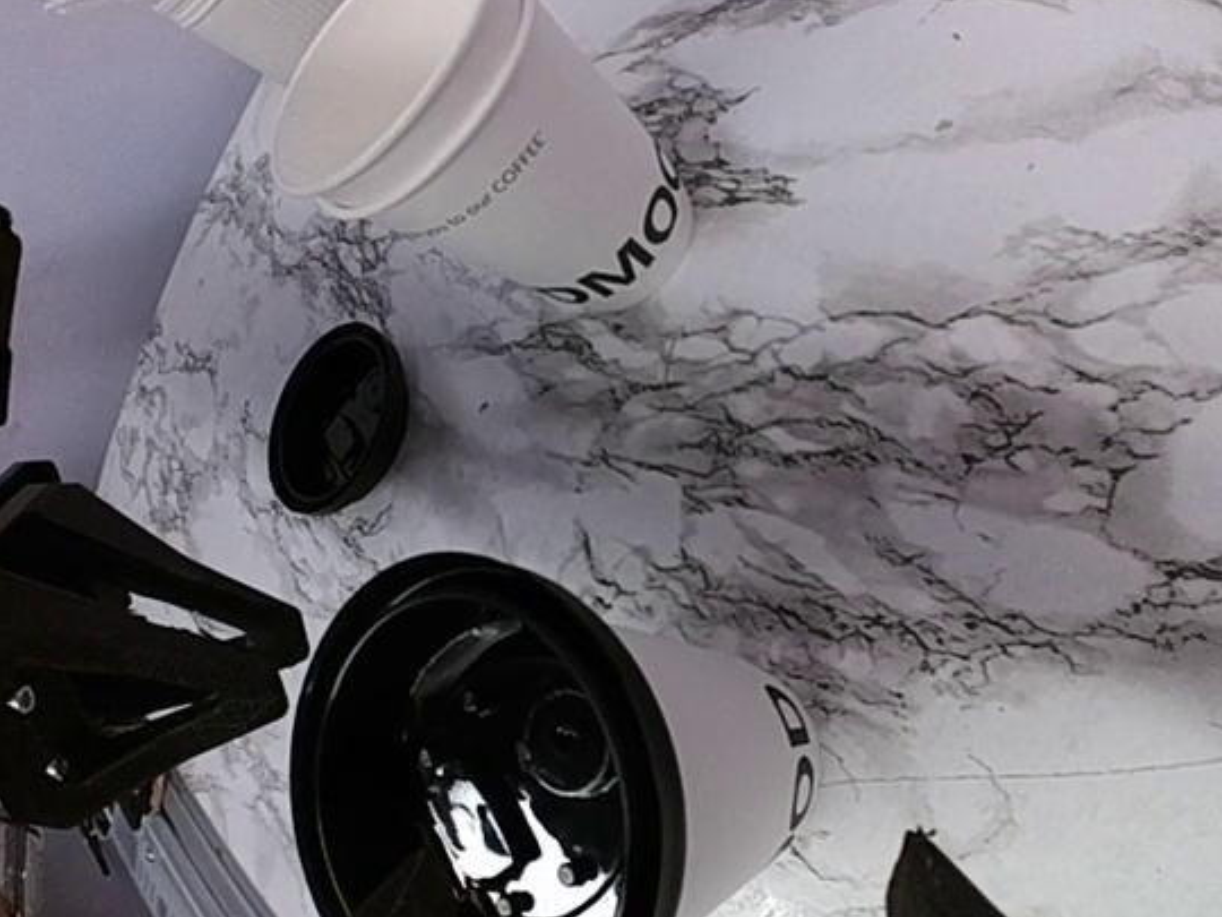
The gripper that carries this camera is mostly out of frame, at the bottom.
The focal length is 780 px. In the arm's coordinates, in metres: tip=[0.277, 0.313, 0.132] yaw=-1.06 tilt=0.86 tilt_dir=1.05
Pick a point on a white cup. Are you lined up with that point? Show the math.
White cup: pixel (442, 114)
Spot straight below the gripper: (897, 782)
Error right in the picture ≈ -0.060 m
Error up in the picture ≈ 0.154 m
Picture right, in the arm's axes = (cos(yaw), sin(yaw)) = (cos(-1.06), sin(-1.06)) = (0.489, -0.872)
Picture up, in the arm's axes = (-sin(yaw), cos(yaw)) = (0.872, 0.489)
Move = error right * picture right + error up * picture up = -0.060 * (0.489, -0.872) + 0.154 * (0.872, 0.489) = (0.105, 0.128) m
Goal = tip + move = (0.277, 0.313) + (0.105, 0.128) = (0.382, 0.441) m
Distance to move = sqrt(0.105^2 + 0.128^2) = 0.166 m
Lined up (within 0.02 m)? 0.166 >= 0.02, so no
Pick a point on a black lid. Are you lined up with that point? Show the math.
Black lid: pixel (342, 415)
Spot straight below the gripper: (897, 782)
Error right in the picture ≈ -0.247 m
Error up in the picture ≈ 0.153 m
Picture right, in the arm's axes = (cos(yaw), sin(yaw)) = (cos(-1.06), sin(-1.06)) = (0.489, -0.872)
Picture up, in the arm's axes = (-sin(yaw), cos(yaw)) = (0.872, 0.489)
Move = error right * picture right + error up * picture up = -0.247 * (0.489, -0.872) + 0.153 * (0.872, 0.489) = (0.013, 0.290) m
Goal = tip + move = (0.277, 0.313) + (0.013, 0.290) = (0.290, 0.603) m
Distance to move = sqrt(0.013^2 + 0.290^2) = 0.290 m
Lined up (within 0.02 m)? 0.290 >= 0.02, so no
